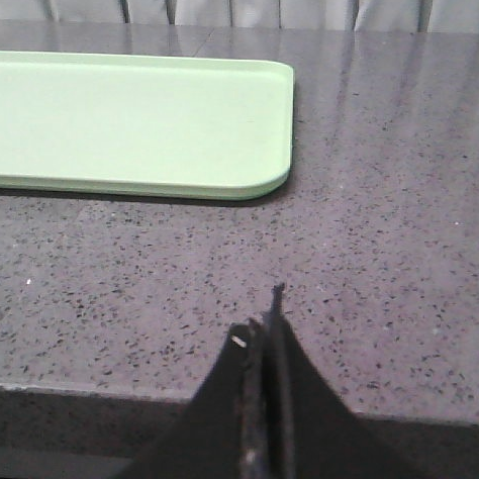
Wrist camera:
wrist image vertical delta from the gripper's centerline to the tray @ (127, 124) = up: 9 mm
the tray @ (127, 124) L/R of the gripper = left
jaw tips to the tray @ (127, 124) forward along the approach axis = 281 mm
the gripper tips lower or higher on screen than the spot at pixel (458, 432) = higher
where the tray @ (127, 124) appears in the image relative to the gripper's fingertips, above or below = above
